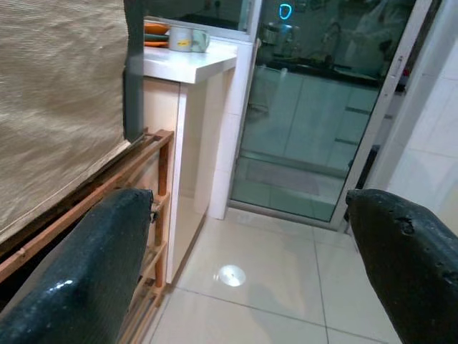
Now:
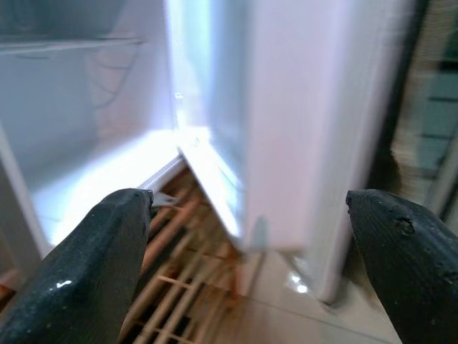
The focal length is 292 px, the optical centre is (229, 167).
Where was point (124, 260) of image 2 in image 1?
on the gripper
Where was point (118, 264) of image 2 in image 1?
on the gripper
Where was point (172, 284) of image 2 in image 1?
hidden
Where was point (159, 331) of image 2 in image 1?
hidden
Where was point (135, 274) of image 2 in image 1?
on the gripper
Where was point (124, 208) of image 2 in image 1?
on the gripper
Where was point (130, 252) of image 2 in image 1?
on the gripper
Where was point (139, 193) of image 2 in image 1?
on the gripper
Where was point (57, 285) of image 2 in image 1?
on the gripper
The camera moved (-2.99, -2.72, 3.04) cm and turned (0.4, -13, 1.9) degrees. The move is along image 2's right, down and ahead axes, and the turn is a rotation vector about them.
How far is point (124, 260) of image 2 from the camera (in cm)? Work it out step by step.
Match in image 1: it moves with the camera, so can't triangulate
Estimated depth ≈ 7.4 cm
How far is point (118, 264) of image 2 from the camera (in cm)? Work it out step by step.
Match in image 1: it moves with the camera, so can't triangulate
Estimated depth ≈ 7.0 cm
